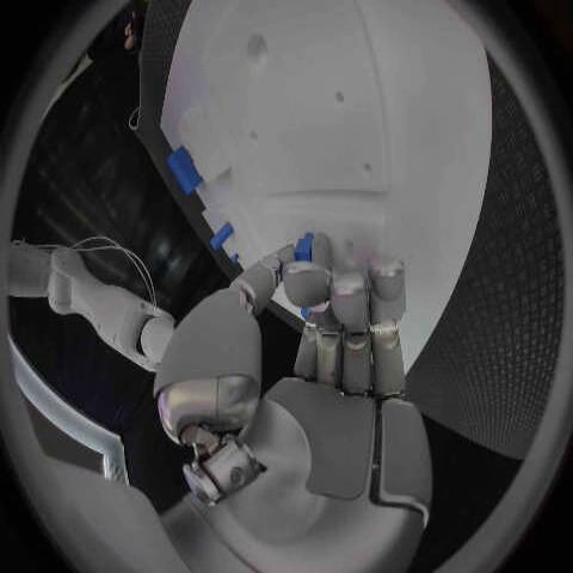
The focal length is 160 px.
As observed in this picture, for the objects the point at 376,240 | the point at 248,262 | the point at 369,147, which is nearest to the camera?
the point at 369,147

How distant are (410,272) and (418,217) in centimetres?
3.6

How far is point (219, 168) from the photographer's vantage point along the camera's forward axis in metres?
0.147

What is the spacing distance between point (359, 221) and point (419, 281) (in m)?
0.057

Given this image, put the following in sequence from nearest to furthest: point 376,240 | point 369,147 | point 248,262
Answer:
point 369,147 → point 376,240 → point 248,262

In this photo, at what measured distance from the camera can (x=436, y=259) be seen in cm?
7.7

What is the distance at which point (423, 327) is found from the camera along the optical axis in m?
0.116

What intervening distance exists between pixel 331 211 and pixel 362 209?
2.2 centimetres

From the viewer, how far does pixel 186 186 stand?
198mm

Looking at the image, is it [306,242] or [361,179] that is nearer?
[361,179]

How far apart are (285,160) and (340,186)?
41mm

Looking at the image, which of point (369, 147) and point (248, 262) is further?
point (248, 262)

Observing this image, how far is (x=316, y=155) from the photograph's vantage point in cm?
8.4

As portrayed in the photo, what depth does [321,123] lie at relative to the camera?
0.069m

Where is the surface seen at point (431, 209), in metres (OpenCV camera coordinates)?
(0.076, -0.033, 0.064)

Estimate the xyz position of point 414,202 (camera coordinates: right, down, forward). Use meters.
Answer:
(0.068, -0.037, 0.069)

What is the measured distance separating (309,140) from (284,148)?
21mm

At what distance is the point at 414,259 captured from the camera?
0.089 m

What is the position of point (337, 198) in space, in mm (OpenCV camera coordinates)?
(31, -46, 99)

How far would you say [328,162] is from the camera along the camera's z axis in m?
0.082

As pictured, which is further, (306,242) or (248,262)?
(248,262)

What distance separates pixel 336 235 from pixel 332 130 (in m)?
0.059

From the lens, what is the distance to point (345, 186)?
0.280ft
